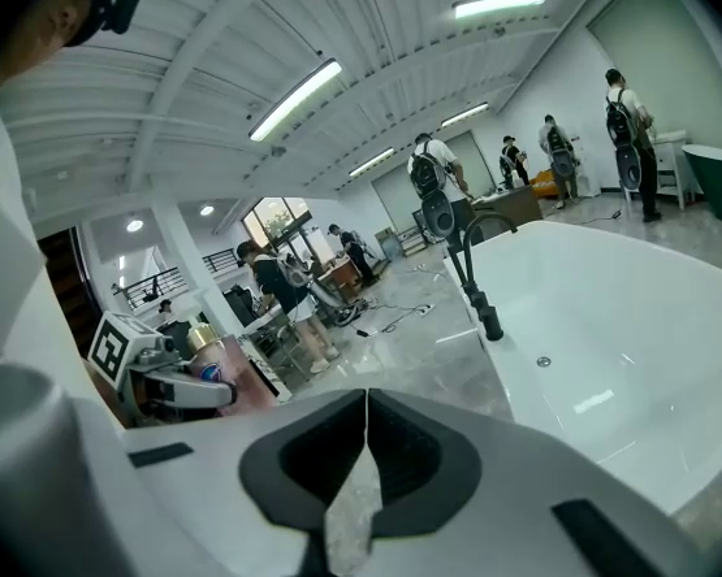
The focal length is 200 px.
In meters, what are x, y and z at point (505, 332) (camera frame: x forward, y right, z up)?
(0.443, 0.388, -0.116)

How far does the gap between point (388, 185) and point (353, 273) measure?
98.38 inches

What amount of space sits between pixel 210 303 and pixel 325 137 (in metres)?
3.127

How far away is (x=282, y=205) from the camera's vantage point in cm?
450.2

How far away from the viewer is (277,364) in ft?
7.860

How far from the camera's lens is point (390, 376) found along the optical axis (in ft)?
4.499

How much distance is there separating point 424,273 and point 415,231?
83.48 inches

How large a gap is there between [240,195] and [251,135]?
1464mm

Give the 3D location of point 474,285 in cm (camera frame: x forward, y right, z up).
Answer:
(61.2, 38.8, 1.3)

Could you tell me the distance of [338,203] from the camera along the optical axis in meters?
4.770

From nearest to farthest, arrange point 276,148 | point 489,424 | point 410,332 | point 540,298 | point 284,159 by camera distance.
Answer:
1. point 489,424
2. point 540,298
3. point 410,332
4. point 276,148
5. point 284,159

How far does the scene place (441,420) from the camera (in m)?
0.061

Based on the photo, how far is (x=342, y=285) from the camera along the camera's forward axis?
12.827 feet

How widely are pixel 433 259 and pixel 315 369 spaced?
2.927 m

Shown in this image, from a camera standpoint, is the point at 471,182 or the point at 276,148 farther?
the point at 471,182

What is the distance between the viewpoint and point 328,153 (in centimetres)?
352.6

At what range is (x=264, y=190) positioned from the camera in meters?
3.297

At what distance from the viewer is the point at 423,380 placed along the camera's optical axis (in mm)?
1175

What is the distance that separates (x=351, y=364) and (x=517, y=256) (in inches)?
64.60

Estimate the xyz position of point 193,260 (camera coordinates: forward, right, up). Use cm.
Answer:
(174.2, -178.8, 30.8)

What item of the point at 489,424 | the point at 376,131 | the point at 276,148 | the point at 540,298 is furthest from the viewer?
the point at 376,131

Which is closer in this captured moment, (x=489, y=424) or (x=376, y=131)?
(x=489, y=424)

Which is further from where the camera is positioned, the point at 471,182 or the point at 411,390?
the point at 471,182
